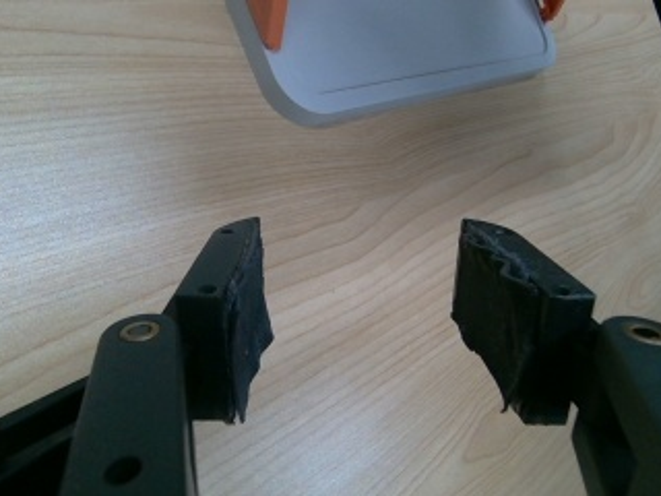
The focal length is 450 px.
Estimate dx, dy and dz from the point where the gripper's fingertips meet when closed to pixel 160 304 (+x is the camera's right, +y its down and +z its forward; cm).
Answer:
(-6.3, 1.7, 3.5)

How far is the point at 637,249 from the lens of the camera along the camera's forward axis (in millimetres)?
359

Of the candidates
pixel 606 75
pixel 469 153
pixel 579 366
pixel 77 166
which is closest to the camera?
pixel 579 366

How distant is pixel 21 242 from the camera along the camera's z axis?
0.418 ft

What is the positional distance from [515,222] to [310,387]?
0.168 metres

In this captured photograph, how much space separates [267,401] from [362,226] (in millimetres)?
86

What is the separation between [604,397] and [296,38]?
17.3 cm

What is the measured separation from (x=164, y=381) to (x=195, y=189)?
0.110 metres

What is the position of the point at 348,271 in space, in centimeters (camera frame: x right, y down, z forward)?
(0.7, 1.0, 19.4)

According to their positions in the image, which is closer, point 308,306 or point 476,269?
point 476,269

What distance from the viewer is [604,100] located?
0.374 m

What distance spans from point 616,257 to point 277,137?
0.284 metres

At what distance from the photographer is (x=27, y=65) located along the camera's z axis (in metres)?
0.136

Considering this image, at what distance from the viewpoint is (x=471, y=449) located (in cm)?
21.8

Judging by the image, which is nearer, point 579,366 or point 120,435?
point 120,435

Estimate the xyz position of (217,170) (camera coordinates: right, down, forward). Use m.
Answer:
(-0.042, -0.029, 0.167)

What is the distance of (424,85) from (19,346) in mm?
206

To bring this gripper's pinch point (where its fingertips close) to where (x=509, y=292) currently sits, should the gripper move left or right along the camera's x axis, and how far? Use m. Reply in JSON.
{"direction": "right", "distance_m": 0.026}

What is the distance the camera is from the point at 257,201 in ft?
0.574

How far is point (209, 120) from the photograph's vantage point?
0.169 meters

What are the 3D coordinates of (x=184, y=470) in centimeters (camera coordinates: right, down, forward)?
(-1.6, 2.4, 4.9)

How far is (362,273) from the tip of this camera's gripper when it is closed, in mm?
87

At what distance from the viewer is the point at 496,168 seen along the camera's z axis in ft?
0.888

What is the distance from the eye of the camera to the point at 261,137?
0.593 feet

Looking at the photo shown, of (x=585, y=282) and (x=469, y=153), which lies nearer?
(x=469, y=153)

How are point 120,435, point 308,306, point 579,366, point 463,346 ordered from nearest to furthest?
point 120,435 < point 579,366 < point 308,306 < point 463,346

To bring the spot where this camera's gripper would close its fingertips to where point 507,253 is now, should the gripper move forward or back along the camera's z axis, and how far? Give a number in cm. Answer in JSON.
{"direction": "back", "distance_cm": 2.3}
